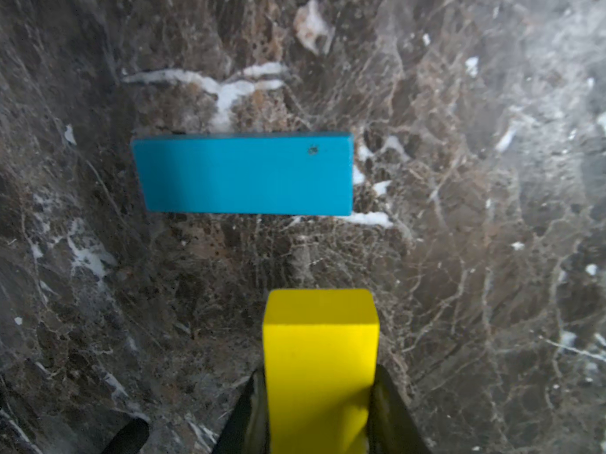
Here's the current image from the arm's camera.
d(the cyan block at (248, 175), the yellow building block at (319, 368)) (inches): 2.8
